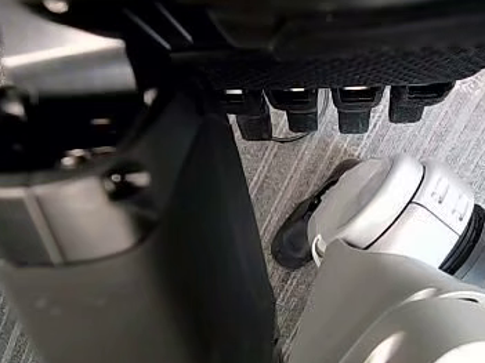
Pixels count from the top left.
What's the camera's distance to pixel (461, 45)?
5.8 centimeters
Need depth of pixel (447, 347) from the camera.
8.6 centimeters
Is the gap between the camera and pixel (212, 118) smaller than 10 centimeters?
yes
